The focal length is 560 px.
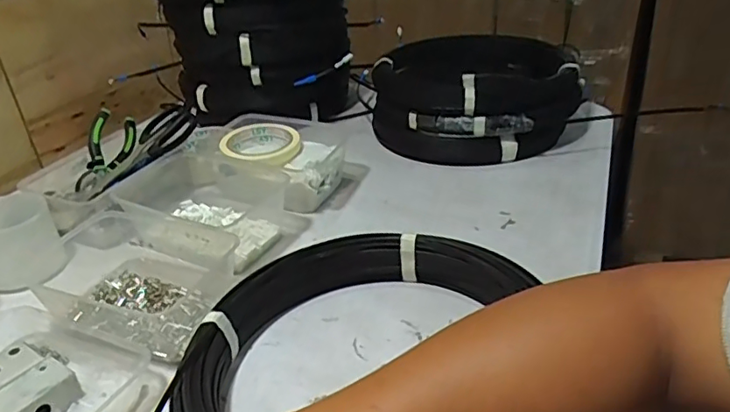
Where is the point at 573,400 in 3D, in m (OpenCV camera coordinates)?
(0.113, 0.105, 0.301)

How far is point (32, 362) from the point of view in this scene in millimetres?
447

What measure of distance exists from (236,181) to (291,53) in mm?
216

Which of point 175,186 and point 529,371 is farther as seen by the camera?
point 175,186

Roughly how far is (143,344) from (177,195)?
303 mm

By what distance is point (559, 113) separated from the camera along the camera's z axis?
2.376ft

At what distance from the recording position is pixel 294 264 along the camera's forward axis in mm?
519

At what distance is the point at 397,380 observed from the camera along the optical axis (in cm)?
31.6

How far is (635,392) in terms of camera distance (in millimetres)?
305

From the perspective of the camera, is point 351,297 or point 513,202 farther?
point 513,202

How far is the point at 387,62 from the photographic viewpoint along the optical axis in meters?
0.82

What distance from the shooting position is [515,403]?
0.30 meters

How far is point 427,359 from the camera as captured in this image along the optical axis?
12.74 inches

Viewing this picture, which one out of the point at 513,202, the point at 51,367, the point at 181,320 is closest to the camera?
the point at 51,367

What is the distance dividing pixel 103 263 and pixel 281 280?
22.4cm

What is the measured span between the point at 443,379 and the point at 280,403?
18.1 centimetres

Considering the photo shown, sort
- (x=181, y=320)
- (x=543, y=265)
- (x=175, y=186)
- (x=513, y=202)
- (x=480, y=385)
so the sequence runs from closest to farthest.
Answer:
(x=480, y=385) < (x=181, y=320) < (x=543, y=265) < (x=513, y=202) < (x=175, y=186)

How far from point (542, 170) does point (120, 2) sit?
0.79 meters

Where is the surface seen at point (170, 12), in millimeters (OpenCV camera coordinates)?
(-288, -285, 825)

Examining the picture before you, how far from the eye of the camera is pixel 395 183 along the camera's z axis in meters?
0.73

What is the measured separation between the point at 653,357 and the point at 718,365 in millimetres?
30

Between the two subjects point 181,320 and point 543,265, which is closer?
point 181,320

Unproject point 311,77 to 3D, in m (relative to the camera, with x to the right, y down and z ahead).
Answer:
(-0.078, -0.185, 0.805)
